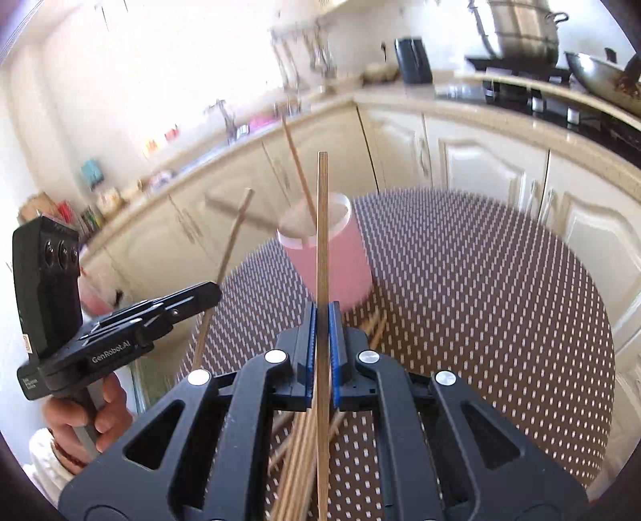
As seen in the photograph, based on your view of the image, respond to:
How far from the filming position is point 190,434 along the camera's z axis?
4.2 centimetres

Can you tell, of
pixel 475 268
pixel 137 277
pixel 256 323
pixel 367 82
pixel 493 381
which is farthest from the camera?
pixel 367 82

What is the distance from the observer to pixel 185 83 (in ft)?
3.591

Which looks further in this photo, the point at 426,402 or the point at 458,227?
the point at 458,227

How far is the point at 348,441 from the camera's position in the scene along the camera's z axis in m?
0.164

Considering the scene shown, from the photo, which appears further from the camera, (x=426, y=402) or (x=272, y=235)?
(x=272, y=235)

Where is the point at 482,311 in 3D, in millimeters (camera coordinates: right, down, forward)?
(172, 69, 215)

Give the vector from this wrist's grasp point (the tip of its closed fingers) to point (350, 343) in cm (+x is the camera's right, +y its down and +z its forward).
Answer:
(1.1, 0.1, -3.8)

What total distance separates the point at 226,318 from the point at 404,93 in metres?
0.913

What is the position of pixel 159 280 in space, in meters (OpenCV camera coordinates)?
(-0.768, 0.160, 0.981)

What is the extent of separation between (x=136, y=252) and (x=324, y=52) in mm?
1553

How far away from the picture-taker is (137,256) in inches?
34.72

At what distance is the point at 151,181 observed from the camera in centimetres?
114.3

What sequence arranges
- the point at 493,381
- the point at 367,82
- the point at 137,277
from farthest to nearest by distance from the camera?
the point at 367,82 → the point at 137,277 → the point at 493,381

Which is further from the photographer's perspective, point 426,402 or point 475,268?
point 475,268

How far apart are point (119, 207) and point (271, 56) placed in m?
1.283

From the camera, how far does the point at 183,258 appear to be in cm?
98.1

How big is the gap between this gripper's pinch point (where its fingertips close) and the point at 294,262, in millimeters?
123

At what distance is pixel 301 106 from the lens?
1.020 metres

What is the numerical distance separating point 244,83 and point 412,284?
1.558 m

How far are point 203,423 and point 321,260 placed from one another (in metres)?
0.094

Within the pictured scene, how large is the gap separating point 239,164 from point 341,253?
2.649 feet

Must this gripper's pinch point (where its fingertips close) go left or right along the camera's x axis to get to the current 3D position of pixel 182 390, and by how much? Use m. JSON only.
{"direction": "left", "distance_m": 0.044}

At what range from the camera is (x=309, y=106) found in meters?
1.026

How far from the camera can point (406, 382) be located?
6.6 centimetres

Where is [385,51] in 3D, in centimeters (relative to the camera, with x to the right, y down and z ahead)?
(42.8, -129.0, 120.6)

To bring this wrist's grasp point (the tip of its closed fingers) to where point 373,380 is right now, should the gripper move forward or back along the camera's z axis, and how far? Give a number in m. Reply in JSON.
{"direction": "back", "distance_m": 0.057}
